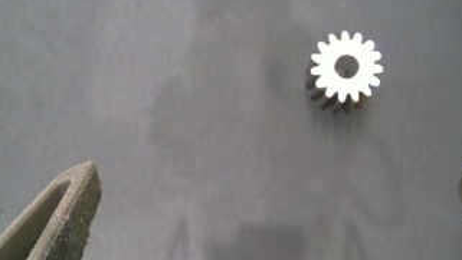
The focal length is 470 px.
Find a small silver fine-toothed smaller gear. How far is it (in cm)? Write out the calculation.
Pixel: (343, 72)
Edges: (340, 109), (349, 36)
Size in pixels = √((349 - 340)² + (109 - 36)²) = 74 px
True size ≈ 4.2 cm
Depth = focal length · true size / size in pixels = 470 · 4.2 / 74 = 26.7 cm
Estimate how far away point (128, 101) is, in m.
0.294
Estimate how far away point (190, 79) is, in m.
0.295
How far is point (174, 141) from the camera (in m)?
0.293
